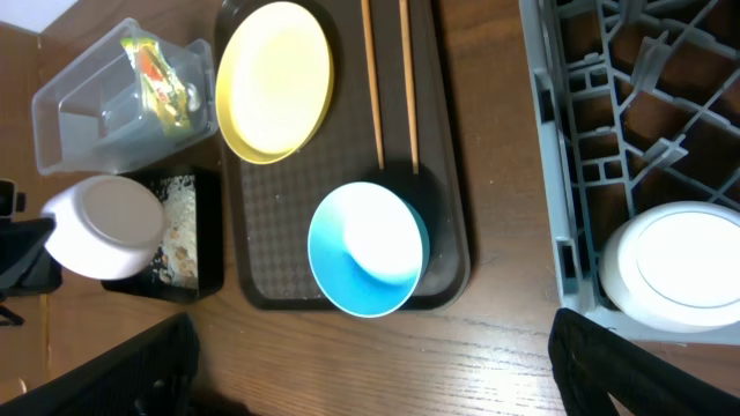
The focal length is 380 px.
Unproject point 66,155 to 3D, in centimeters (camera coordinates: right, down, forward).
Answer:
(-49.8, -8.4, 61.6)

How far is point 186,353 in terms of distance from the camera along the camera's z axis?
0.092 metres

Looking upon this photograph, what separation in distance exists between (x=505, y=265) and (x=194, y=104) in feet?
1.460

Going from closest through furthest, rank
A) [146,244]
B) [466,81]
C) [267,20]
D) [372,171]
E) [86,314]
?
[466,81] < [372,171] < [146,244] < [267,20] < [86,314]

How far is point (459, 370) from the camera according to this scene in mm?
335

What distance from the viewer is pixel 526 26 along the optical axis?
211mm

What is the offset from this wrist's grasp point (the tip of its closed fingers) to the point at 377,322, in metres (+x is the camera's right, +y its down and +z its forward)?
(0.011, 0.084, 0.285)

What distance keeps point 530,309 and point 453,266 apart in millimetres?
70

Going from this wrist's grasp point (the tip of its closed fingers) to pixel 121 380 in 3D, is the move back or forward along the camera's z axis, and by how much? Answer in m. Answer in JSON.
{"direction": "back", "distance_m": 0.027}

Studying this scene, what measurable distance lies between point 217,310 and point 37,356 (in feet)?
2.117

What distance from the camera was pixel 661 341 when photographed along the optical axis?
9.97 inches

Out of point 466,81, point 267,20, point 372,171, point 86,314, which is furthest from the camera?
point 86,314

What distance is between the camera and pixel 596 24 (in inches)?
10.75

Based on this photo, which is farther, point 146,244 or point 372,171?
point 146,244

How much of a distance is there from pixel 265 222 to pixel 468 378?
285 millimetres

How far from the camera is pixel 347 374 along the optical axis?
1.315ft

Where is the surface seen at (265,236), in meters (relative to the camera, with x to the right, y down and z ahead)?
(-0.124, 0.037, 0.462)

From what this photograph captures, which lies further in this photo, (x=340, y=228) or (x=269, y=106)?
(x=269, y=106)

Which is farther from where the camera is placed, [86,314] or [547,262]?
[86,314]

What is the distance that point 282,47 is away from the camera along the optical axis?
44.0cm

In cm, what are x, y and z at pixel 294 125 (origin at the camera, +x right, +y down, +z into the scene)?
(-8.3, -9.3, 43.2)

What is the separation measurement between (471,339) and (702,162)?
0.694 feet

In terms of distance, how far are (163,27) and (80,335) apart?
2.025 ft

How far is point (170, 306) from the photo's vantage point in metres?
0.573

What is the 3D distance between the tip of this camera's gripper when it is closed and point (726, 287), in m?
0.168

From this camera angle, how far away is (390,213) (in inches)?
14.20

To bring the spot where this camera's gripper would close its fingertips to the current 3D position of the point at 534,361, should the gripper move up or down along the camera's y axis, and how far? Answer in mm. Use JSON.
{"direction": "down", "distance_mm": 91}
